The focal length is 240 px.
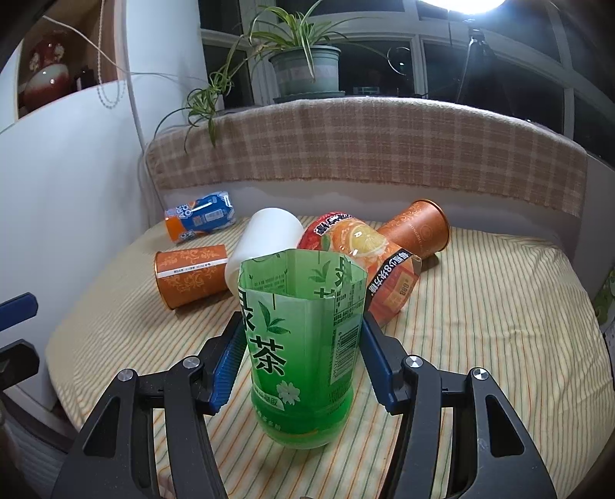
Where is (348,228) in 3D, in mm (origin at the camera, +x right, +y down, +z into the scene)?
(38, -23, 198)

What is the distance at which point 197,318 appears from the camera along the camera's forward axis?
0.796 ft

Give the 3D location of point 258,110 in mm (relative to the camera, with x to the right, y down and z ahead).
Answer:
(-73, -237, 331)

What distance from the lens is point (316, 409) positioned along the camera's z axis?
9.6 cm

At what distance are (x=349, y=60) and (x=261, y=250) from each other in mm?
1082

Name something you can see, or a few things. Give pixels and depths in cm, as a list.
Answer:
- striped cushion (481, 307): 19.8 cm
- green tea cup (304, 357): 8.8 cm

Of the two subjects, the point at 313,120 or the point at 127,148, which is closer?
the point at 313,120

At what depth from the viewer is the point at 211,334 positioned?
0.22m

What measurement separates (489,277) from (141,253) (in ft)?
1.87

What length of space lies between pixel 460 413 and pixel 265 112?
413mm

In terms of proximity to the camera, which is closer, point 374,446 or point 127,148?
point 374,446

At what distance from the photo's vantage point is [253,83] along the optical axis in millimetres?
875

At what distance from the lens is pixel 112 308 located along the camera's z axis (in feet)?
0.86

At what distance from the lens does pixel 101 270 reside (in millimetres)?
385

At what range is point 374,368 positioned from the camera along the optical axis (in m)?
0.09

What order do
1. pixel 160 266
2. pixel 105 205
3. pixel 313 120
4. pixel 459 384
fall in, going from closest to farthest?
1. pixel 459 384
2. pixel 160 266
3. pixel 313 120
4. pixel 105 205

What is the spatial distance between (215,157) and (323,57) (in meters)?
0.29

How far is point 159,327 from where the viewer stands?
23.4 centimetres
